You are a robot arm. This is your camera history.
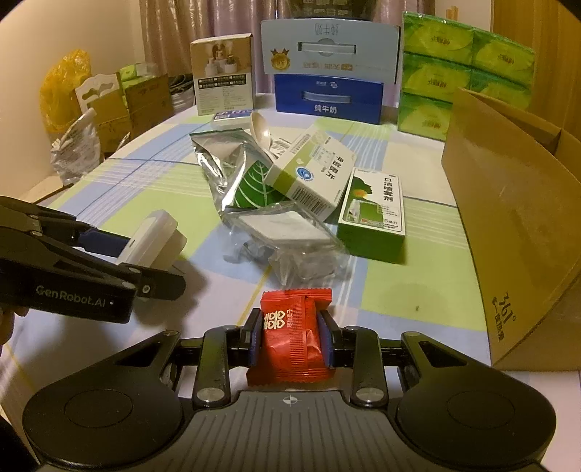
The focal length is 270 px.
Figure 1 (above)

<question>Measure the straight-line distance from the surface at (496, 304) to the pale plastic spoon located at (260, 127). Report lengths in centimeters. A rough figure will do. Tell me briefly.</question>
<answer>Roughly 33cm in a straight line.</answer>
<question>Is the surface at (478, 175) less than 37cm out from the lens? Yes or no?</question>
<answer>yes</answer>
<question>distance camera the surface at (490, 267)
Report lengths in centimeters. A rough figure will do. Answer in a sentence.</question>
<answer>It's roughly 18cm from the lens.</answer>
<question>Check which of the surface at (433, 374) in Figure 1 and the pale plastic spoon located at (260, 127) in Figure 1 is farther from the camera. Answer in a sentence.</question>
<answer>The pale plastic spoon located at (260, 127) in Figure 1 is the more distant one.</answer>
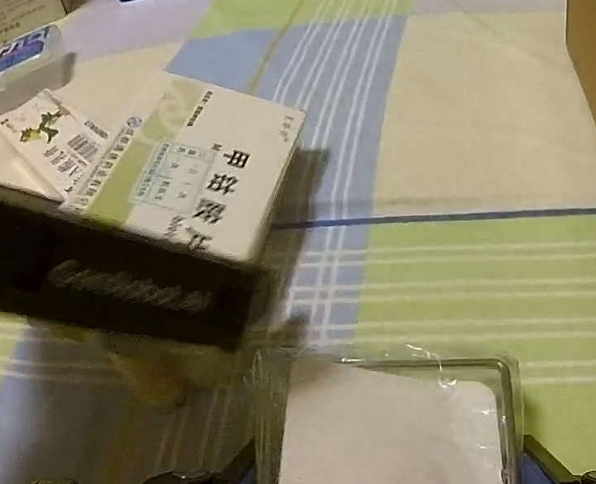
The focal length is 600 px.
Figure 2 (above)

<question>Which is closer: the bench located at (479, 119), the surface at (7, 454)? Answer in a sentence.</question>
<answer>It looks like the surface at (7, 454) is nearer.</answer>
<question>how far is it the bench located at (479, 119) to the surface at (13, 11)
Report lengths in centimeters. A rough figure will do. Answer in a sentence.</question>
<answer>They're about 43cm apart.</answer>
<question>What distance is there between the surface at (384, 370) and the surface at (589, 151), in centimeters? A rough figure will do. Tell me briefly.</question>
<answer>Around 17cm.</answer>
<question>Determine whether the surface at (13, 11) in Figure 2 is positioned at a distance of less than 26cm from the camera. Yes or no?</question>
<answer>no</answer>
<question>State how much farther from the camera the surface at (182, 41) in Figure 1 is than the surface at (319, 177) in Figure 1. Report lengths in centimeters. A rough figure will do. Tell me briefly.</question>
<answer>by 103cm</answer>
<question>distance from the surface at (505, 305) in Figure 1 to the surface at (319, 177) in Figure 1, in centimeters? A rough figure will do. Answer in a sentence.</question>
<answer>It's about 20cm.</answer>
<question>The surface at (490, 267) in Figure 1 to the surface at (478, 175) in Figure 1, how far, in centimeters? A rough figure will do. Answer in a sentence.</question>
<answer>It's about 10cm.</answer>
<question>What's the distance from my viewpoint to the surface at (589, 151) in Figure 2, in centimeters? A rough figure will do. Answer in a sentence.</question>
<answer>I'd estimate 24cm.</answer>
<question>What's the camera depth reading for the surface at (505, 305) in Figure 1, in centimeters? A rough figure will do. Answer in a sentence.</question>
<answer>The surface at (505, 305) in Figure 1 sits about 14cm away.</answer>
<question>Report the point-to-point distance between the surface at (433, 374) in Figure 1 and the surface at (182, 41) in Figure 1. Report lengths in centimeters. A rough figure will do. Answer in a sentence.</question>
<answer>I'd say 201cm.</answer>
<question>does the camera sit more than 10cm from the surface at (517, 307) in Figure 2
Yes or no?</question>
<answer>yes</answer>
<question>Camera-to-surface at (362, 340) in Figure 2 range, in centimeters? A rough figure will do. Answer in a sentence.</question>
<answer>Its depth is about 20cm.</answer>
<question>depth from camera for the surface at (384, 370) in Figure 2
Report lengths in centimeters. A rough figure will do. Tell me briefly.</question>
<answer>Estimated at 14cm.</answer>
